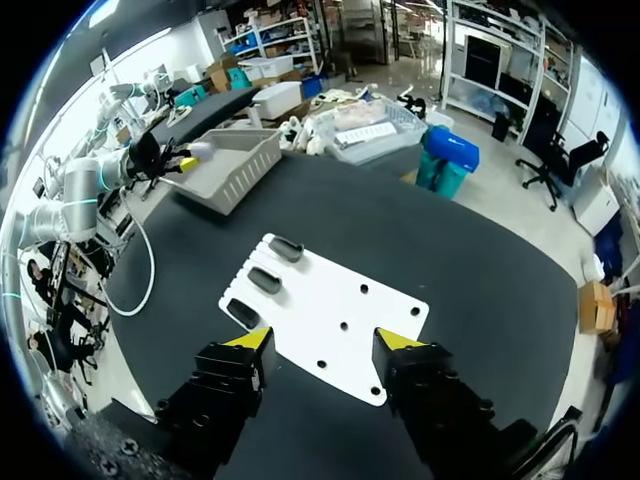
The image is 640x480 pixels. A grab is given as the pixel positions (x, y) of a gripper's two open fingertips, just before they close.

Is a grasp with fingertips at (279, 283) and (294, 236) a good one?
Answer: No

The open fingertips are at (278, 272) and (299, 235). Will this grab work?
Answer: Yes

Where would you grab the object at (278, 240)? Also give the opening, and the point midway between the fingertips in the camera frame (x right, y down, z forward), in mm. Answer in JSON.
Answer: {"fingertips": [[280, 265], [297, 241]], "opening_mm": 50, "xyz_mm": [-56, 4, 337]}

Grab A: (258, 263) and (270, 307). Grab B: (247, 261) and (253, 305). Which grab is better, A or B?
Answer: A

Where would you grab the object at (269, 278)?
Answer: [[259, 296], [275, 270]]

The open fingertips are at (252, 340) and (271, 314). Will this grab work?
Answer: No

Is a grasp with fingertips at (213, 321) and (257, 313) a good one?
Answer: No

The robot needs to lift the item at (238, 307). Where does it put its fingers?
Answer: [[237, 327], [255, 301]]

